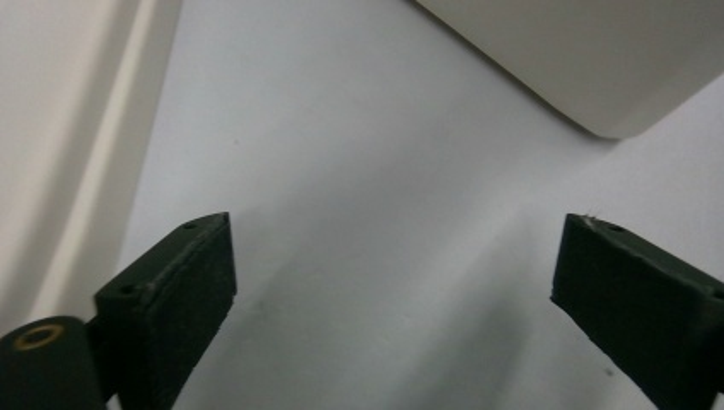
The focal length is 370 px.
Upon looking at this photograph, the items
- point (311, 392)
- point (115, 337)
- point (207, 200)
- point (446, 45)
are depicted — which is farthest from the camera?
point (446, 45)

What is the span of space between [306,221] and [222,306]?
0.144 ft

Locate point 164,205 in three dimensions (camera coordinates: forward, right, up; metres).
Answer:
(0.123, -0.066, 0.000)

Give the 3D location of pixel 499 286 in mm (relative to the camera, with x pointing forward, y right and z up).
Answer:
(115, 43, -25)

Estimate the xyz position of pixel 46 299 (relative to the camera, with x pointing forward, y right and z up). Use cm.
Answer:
(9.1, -7.8, -2.3)

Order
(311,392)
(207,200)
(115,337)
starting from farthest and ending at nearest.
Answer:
(207,200) → (311,392) → (115,337)

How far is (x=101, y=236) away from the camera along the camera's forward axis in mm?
107

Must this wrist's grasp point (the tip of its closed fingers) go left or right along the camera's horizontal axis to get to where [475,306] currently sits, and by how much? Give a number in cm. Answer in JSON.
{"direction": "right", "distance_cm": 2.5}

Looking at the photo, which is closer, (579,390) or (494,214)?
(579,390)

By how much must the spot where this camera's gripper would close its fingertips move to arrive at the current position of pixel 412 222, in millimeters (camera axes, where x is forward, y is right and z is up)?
(9, 7, 2)

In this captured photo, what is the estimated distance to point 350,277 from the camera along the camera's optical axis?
4.53 inches

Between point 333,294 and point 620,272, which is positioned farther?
point 333,294

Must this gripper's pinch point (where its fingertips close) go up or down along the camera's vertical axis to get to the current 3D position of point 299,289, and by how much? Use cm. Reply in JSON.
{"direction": "down", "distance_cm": 1.8}

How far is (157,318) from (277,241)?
6.0 centimetres

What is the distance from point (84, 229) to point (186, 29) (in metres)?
0.097

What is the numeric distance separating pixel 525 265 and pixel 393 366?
5.2 centimetres

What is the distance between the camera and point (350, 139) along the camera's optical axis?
0.442 feet

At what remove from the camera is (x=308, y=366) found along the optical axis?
0.105 m

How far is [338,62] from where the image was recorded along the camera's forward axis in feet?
0.489

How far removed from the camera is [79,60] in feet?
0.364

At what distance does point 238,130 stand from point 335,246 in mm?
57

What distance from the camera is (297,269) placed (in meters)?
0.116

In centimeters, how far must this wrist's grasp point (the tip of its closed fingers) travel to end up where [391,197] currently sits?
1.6

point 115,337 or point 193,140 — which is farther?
point 193,140

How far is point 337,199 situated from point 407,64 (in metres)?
0.065

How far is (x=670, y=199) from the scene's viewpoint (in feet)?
0.421

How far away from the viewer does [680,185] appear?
0.131 m
